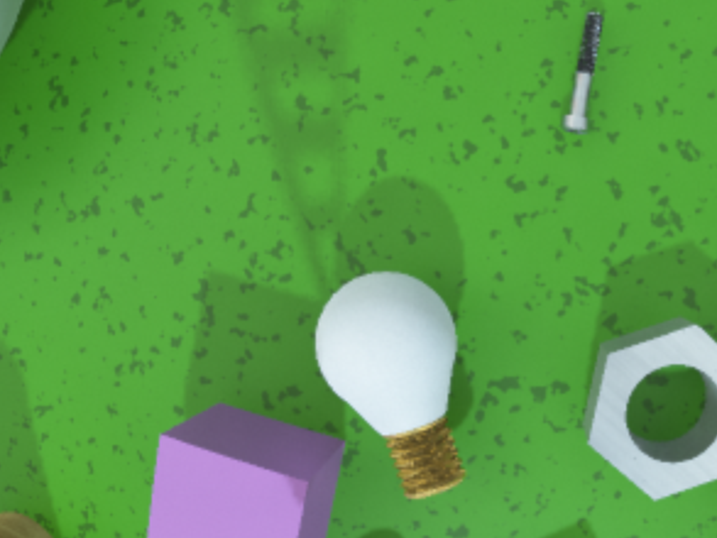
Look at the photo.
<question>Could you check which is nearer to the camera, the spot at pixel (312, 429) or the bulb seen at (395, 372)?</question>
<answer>bulb seen at (395, 372)</answer>
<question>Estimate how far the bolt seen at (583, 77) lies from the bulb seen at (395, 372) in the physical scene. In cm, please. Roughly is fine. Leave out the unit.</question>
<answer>9</answer>
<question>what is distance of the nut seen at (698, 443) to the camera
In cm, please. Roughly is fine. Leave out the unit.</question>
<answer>17</answer>
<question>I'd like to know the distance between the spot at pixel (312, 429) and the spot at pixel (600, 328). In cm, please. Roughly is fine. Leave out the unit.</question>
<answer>8</answer>
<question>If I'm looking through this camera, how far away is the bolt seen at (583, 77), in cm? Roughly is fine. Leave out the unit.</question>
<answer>18</answer>
